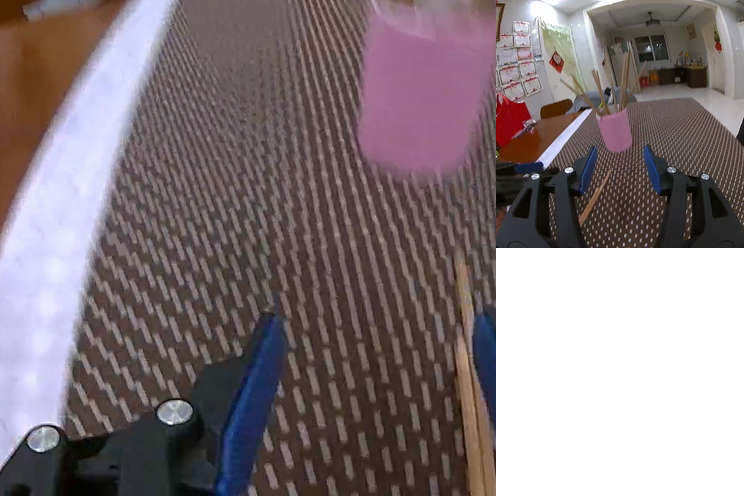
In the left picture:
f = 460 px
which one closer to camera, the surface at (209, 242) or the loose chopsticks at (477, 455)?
The loose chopsticks at (477, 455)
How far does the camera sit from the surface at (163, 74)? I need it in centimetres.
39.3 centimetres
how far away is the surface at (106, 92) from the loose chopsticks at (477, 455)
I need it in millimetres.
383 millimetres
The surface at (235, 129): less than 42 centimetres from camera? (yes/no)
Yes
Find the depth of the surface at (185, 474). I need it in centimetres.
7.1 centimetres
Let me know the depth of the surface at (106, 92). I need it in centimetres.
38.4 centimetres
